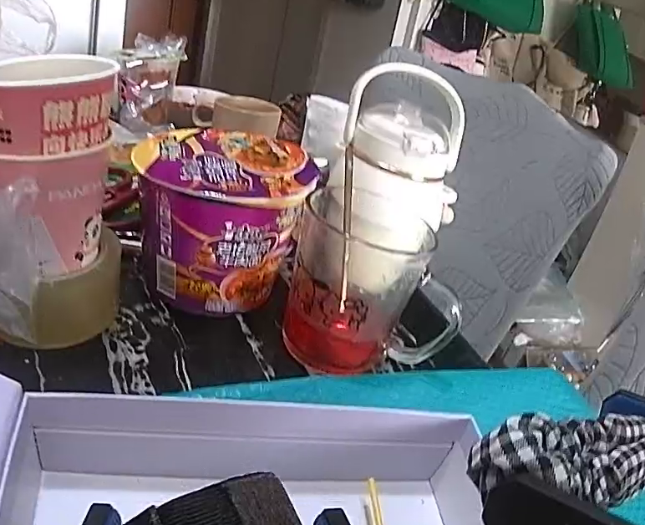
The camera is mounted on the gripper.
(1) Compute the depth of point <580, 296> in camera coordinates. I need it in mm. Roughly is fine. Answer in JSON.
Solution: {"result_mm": 1624}
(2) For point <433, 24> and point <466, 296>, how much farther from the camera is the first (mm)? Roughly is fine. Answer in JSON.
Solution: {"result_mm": 1039}
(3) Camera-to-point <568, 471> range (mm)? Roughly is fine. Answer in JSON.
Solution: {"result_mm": 106}
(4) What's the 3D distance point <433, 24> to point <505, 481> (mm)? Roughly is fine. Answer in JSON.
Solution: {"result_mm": 1887}
